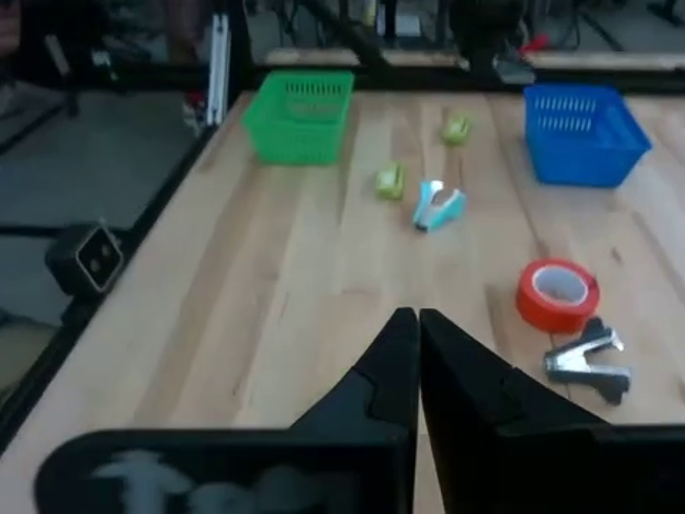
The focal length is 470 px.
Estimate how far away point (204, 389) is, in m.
0.32
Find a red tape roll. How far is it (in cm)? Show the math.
Location: (558, 294)
Edge pixels: (517, 295), (598, 295)
Size in pixels = 598 - 517 = 81 px
Real size: about 6.1 cm
Distance from the camera = focal length * real size / size in pixels = 470 * 6.1 / 81 = 35.4 cm
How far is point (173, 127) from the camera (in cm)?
229.7
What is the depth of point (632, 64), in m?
0.75
